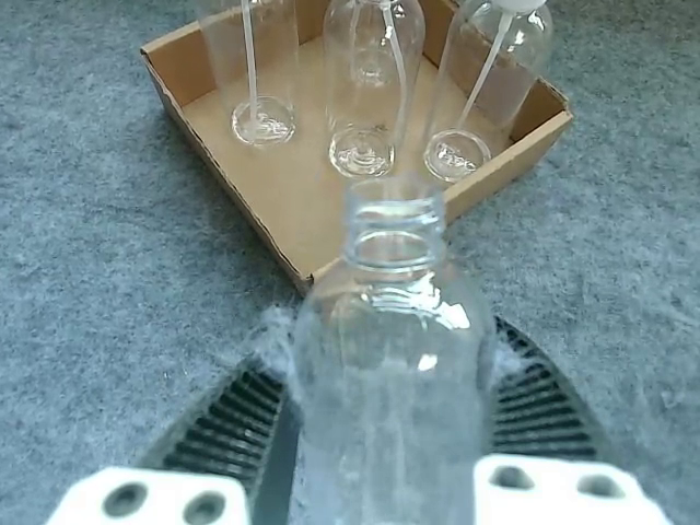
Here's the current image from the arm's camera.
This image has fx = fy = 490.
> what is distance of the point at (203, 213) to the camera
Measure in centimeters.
25.5 cm
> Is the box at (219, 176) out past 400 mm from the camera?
no
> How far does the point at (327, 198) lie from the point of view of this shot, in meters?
0.260 m
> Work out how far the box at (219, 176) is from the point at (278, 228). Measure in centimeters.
3.8 cm
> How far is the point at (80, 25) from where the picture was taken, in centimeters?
30.7 cm
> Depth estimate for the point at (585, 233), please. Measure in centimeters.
25.9 cm
